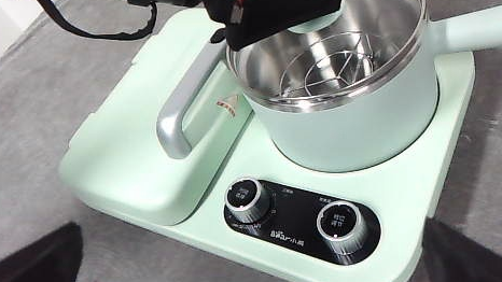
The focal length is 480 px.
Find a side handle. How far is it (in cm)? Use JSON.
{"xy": [175, 143], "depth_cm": 41.8}
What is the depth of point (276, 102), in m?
0.349
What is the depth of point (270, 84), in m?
0.390
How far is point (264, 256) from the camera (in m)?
0.376
